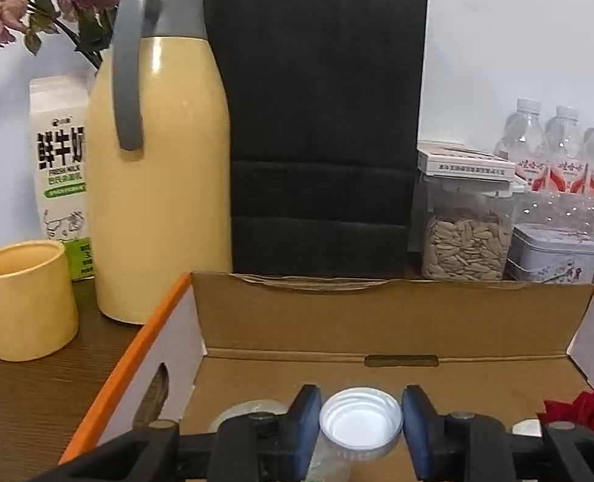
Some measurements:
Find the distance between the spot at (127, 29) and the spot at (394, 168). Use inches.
Roughly 12.0 inches

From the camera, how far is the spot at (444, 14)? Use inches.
Roughly 20.7 inches

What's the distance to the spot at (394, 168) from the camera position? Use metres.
Roughly 0.475 metres

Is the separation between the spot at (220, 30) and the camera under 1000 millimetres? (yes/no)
Yes

